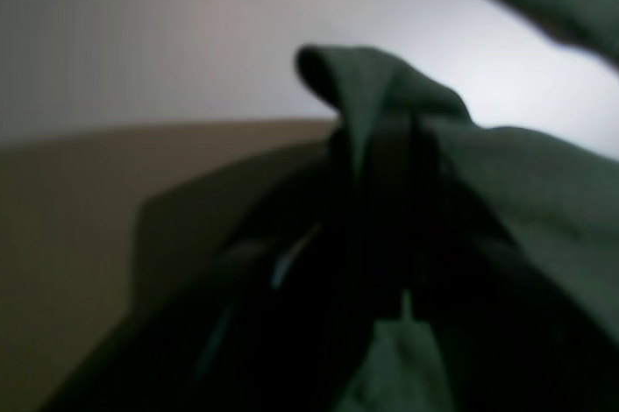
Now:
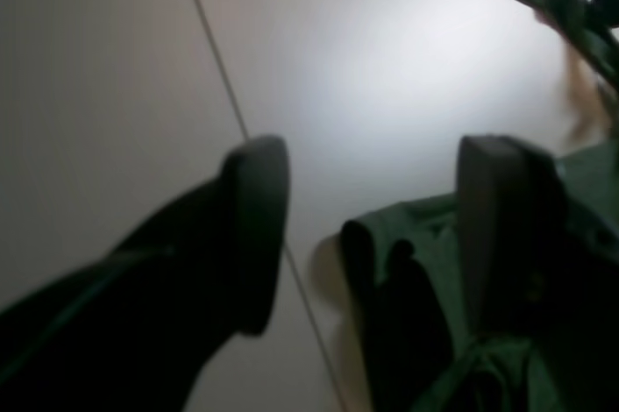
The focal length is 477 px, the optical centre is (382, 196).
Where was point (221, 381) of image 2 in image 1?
out of view
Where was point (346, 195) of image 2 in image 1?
out of view
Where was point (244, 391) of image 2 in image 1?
out of view
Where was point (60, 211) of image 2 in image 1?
out of view
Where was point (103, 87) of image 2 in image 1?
out of view
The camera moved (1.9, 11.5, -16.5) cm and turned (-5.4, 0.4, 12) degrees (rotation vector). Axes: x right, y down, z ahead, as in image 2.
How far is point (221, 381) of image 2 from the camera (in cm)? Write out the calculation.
Match in image 1: out of view, so can't triangulate
Depth ≈ 20.0 cm
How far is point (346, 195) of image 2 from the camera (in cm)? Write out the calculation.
Match in image 1: out of view, so can't triangulate
Depth ≈ 26.6 cm
